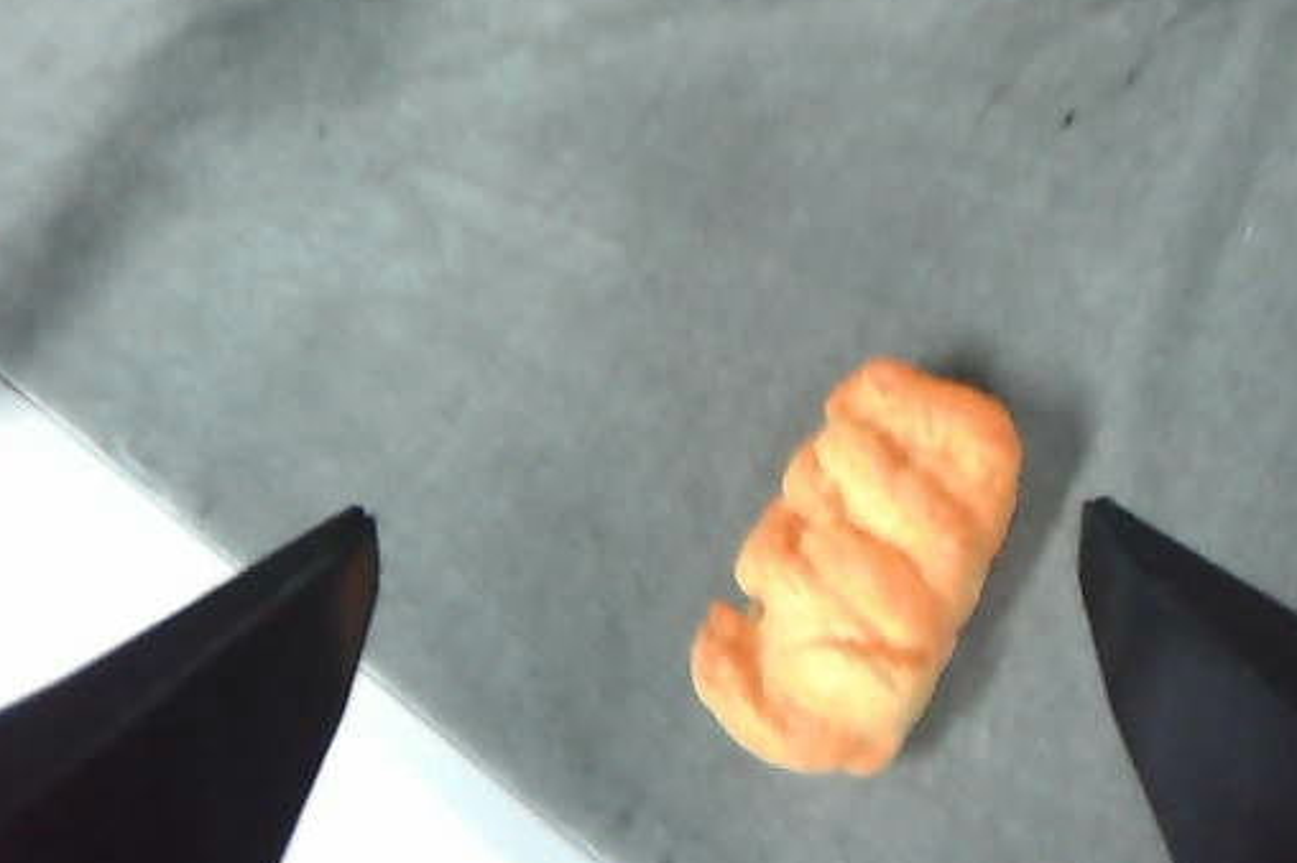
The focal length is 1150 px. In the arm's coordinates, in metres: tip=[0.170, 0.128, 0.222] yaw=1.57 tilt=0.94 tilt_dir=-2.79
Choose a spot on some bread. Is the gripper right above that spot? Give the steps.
Bread: pixel (864, 562)
Where the gripper would land: (1071, 738)
Offset right in the picture ≈ -0.037 m
Offset up in the picture ≈ 0.037 m
Picture right, in the arm's axes = (cos(yaw), sin(yaw)) = (cos(1.57), sin(1.57)) = (0.001, 1.000)
Picture up, in the arm's axes = (-sin(yaw), cos(yaw)) = (-1.000, 0.001)
Move = offset right × picture right + offset up × picture up = -0.037 × (0.001, 1.000) + 0.037 × (-1.000, 0.001) = (-0.037, -0.037) m
Target = tip + move = (0.170, 0.128) + (-0.037, -0.037) = (0.133, 0.091) m
Distance to move = √((-0.037)² + (-0.037)²) = 0.052 m
Lined up (within 0.02 m)? 0.052 ≥ 0.02, so no
